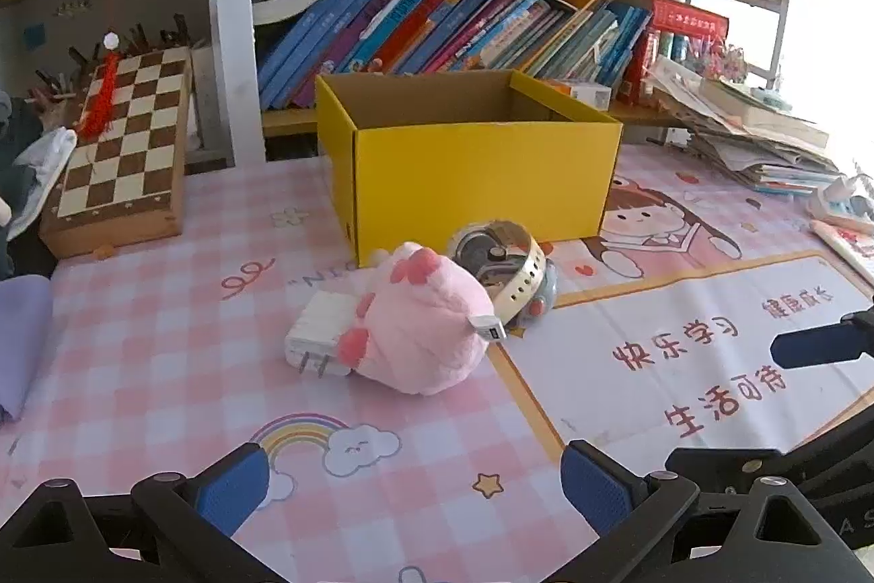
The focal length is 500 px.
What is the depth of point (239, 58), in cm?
49.3
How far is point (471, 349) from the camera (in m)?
0.272
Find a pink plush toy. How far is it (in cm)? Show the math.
Pixel: (413, 337)
Edge pixels: (391, 386), (454, 262)
Size in the image = sqrt((454 - 391)**2 + (386 - 262)**2) = 139 px
Physical size ~ 7.9 cm
Distance from the camera = focal length * physical size / size in the image = 500 * 7.9 / 139 = 28.4 cm
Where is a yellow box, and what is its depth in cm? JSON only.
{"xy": [432, 155], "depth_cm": 36.0}
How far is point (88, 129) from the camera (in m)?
0.431
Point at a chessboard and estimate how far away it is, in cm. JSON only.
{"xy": [118, 194], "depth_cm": 40.6}
